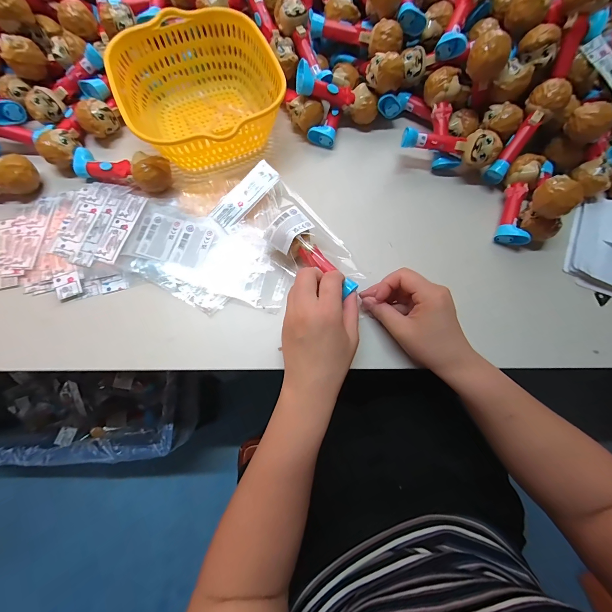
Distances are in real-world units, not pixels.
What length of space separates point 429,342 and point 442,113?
0.319 m

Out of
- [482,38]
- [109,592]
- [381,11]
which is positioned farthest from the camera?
[109,592]

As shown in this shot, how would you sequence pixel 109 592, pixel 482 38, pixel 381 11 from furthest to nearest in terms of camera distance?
pixel 109 592 > pixel 381 11 > pixel 482 38

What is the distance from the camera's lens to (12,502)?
0.934m

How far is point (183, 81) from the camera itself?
41.8cm

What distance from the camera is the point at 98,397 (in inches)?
27.08

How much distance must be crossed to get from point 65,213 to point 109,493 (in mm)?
1074

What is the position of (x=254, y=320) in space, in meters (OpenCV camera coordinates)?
(-0.063, 0.017, 0.351)

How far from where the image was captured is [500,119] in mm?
364

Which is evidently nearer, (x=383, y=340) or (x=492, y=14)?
(x=383, y=340)

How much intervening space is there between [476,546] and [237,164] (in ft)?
1.870

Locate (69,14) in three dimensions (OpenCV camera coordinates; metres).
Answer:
(-0.314, -0.387, 0.380)

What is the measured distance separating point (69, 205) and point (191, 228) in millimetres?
167

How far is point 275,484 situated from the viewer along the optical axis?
263 mm

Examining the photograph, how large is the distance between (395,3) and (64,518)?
1.589m

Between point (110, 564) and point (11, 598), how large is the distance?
282 millimetres

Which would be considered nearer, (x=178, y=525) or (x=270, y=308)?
(x=270, y=308)

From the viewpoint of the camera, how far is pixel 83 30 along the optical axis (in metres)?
0.390

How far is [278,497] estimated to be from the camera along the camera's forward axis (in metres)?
0.260

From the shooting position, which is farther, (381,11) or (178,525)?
(178,525)

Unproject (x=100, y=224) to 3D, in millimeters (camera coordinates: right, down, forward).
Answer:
(-262, -104, 364)

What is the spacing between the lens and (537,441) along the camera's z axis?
0.949 ft

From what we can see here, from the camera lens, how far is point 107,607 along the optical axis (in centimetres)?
95.7
